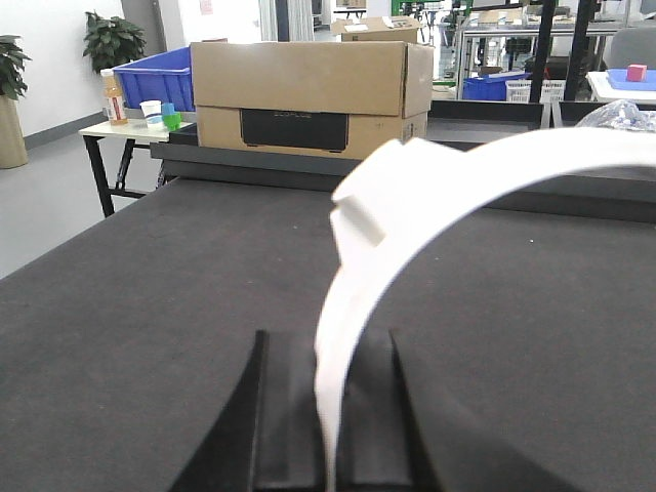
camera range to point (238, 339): 64.9 centimetres
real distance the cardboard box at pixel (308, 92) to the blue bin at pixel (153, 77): 100.8 centimetres
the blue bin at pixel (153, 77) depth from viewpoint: 181.8 centimetres
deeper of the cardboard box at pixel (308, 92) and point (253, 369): The cardboard box at pixel (308, 92)
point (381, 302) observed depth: 70.6 centimetres
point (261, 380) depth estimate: 9.2 centimetres
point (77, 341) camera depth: 66.3 centimetres
